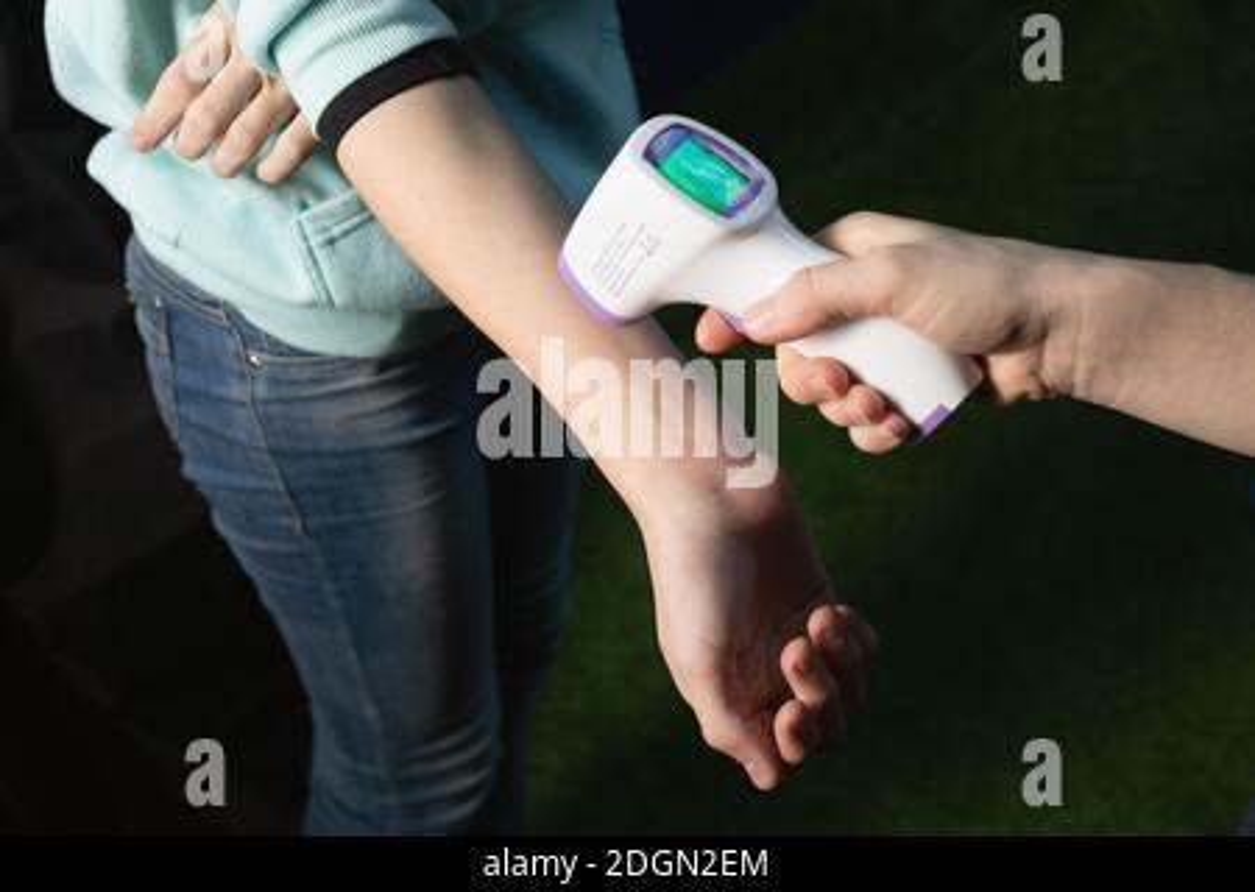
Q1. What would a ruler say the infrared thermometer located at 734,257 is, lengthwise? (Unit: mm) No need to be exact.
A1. 145 mm

